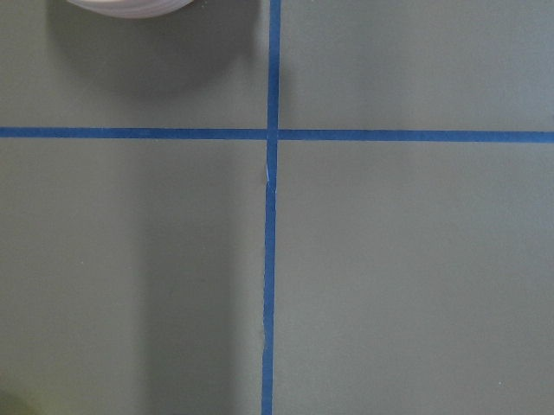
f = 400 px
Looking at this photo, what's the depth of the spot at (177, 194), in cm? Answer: ~38.0 centimeters
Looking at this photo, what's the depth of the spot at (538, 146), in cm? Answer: ~36.8 centimeters
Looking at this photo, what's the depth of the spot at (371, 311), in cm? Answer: ~37.4 centimeters
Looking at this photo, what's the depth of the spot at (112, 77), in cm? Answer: ~38.1 centimeters
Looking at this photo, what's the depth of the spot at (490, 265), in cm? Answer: ~37.0 centimeters
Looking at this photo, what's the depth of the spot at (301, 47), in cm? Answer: ~37.4 centimeters
